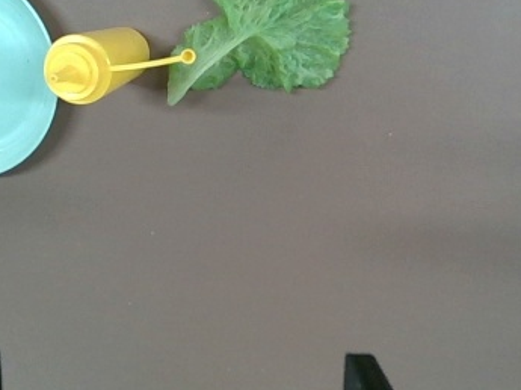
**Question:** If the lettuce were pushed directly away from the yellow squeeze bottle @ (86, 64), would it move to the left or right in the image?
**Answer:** Right.

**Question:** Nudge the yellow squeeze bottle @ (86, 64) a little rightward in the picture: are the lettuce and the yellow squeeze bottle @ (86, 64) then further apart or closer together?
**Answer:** Closer together.

